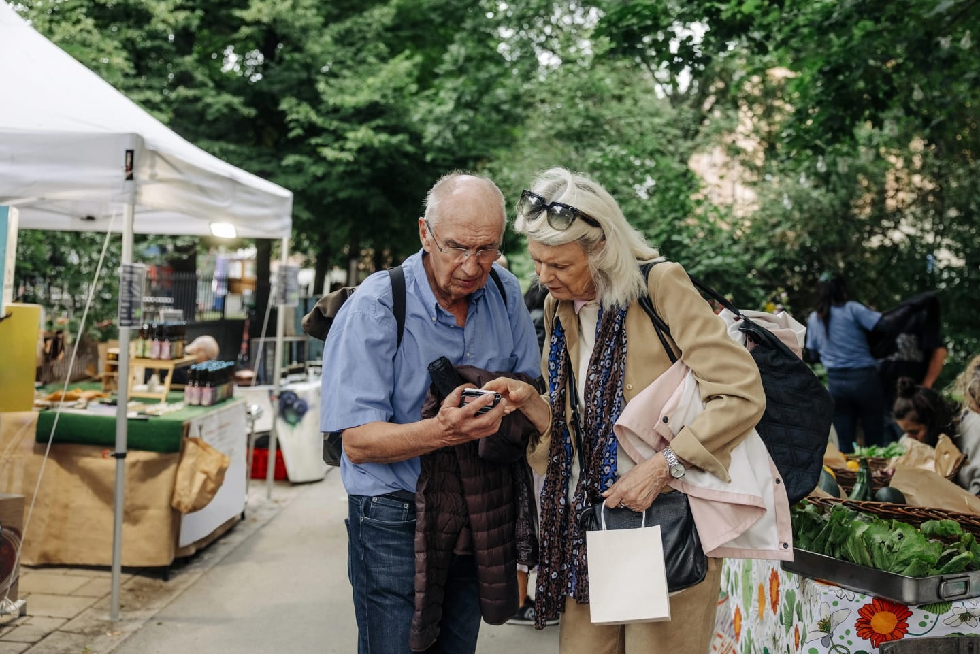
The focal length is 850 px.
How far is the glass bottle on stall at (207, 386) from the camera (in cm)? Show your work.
Edges: (207, 361), (206, 405)
Real size ~ 30.9 cm
Apparent size = sqrt((207 - 206)**2 + (405 - 361)**2) = 44 px
Depth = focal length * real size / apparent size = 850 * 30.9 / 44 = 596.9 cm
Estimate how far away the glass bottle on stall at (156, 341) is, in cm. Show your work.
Edges: (157, 324), (153, 358)
Real size ~ 25.1 cm
Apparent size = sqrt((157 - 153)**2 + (358 - 324)**2) = 34 px
Depth = focal length * real size / apparent size = 850 * 25.1 / 34 = 627.5 cm
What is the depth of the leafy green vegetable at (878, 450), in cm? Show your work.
Edges: (852, 453), (905, 449)
Real size ~ 29.4 cm
Apparent size = sqrt((905 - 852)**2 + (453 - 449)**2) = 53 px
Depth = focal length * real size / apparent size = 850 * 29.4 / 53 = 471.5 cm
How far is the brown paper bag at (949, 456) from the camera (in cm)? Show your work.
Edges: (946, 435), (946, 478)
Real size ~ 19.6 cm
Apparent size = 478 - 435 = 43 px
Depth = focal length * real size / apparent size = 850 * 19.6 / 43 = 387.4 cm
